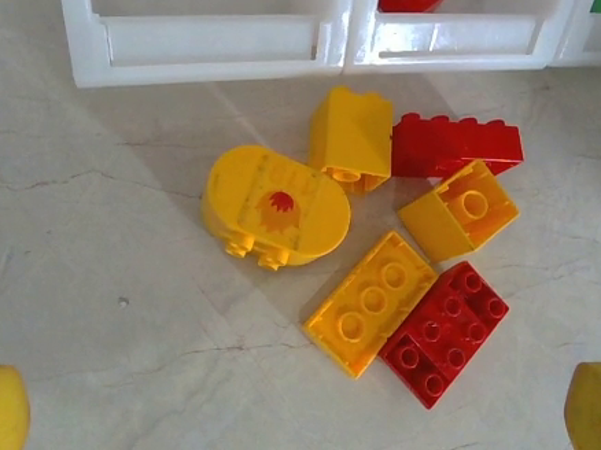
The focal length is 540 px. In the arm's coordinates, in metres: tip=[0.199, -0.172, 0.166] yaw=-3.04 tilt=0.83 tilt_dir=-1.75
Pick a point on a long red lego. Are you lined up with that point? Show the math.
Long red lego: at (434, 147)
Spot straight below the gripper: (192, 384)
Offset right in the picture ≈ 0.103 m
Offset up in the picture ≈ 0.106 m
Picture right, in the arm's axes = (cos(yaw), sin(yaw)) = (cos(-3.04), sin(-3.04)) = (-0.995, -0.101)
Picture up, in the arm's axes = (-sin(yaw), cos(yaw)) = (0.101, -0.995)
Move = offset right × picture right + offset up × picture up = 0.103 × (-0.995, -0.101) + 0.106 × (0.101, -0.995) = (-0.092, -0.116) m
New position = tip + move = (0.199, -0.172) + (-0.092, -0.116) = (0.107, -0.288) m
Distance to move = √((-0.092)² + (-0.116)²) = 0.148 m
Lined up (within 0.02 m)? 0.148 ≥ 0.02, so no
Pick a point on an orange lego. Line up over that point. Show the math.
Orange lego: at (351, 325)
Spot straight below the gripper: (192, 384)
Offset right in the picture ≈ 0.068 m
Offset up in the picture ≈ 0.024 m
Picture right, in the arm's axes = (cos(yaw), sin(yaw)) = (cos(-3.04), sin(-3.04)) = (-0.995, -0.101)
Picture up, in the arm's axes = (-sin(yaw), cos(yaw)) = (0.101, -0.995)
Move = offset right × picture right + offset up × picture up = 0.068 × (-0.995, -0.101) + 0.024 × (0.101, -0.995) = (-0.065, -0.031) m
New position = tip + move = (0.199, -0.172) + (-0.065, -0.031) = (0.134, -0.203) m
Distance to move = √((-0.065)² + (-0.031)²) = 0.072 m
Lined up to begin with (within 0.02 m)? 0.072 ≥ 0.02, so no
